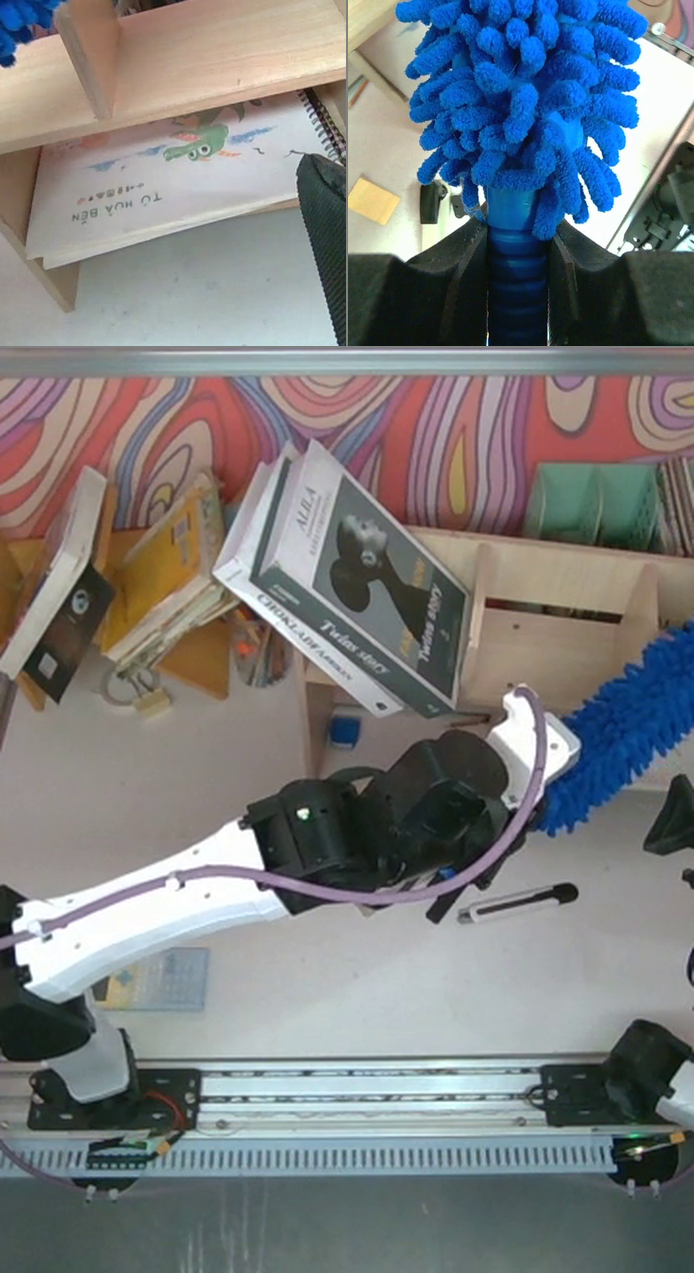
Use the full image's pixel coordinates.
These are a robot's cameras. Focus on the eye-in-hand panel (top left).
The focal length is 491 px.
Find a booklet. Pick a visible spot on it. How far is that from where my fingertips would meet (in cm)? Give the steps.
Where the fingertips would meet: pixel (144, 161), depth ~ 14.9 cm
Booklet: pixel (174, 173), depth ~ 44.7 cm
Forward = object depth - fingertip depth = 44.7 - 14.9 = 29.8 cm
Right of the fingertips ~ 2.5 cm
Down from the fingertips ~ 4.6 cm
Straight-line distance = sqrt(forward**2 + right**2 + down**2) = sqrt(29.8**2 + 2.5**2 + 4.6**2) = 30.3 cm
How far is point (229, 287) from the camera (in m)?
0.50
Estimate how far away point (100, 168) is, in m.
0.48
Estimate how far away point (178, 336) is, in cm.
47.4
